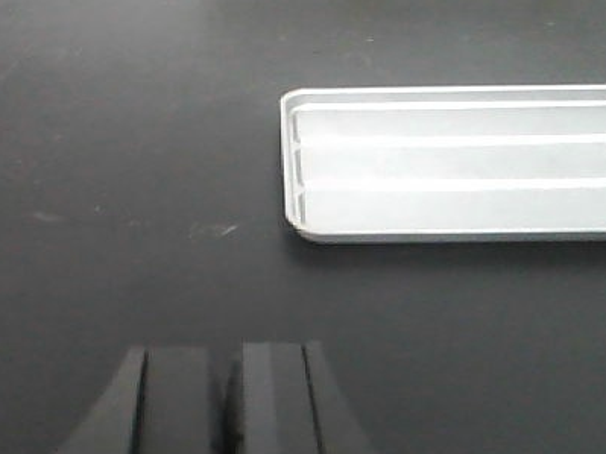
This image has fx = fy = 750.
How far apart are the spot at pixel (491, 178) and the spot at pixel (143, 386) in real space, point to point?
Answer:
33.4 cm.
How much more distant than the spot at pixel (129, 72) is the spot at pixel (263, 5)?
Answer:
10.6 cm.
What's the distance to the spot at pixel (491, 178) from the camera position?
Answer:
41.1 cm.
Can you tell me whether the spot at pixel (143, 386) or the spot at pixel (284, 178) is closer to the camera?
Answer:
The spot at pixel (143, 386).
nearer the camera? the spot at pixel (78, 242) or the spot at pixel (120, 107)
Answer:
The spot at pixel (78, 242).
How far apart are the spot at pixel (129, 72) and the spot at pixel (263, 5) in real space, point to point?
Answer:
15.8 cm.
